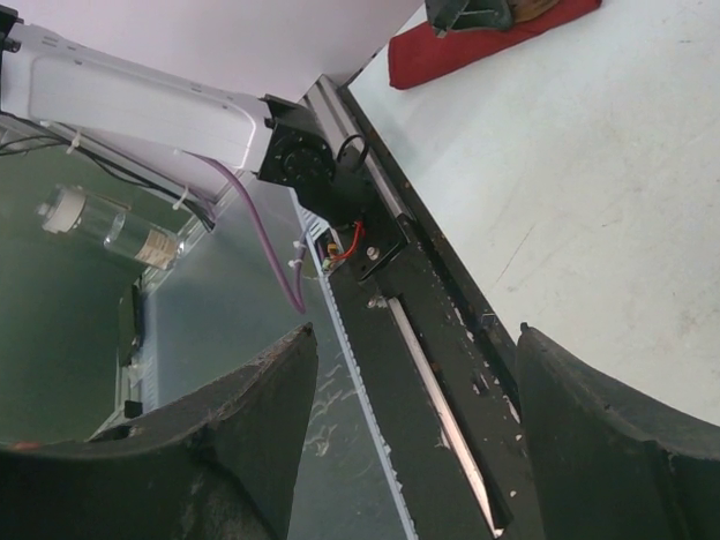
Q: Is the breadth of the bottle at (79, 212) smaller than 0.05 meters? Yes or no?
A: no
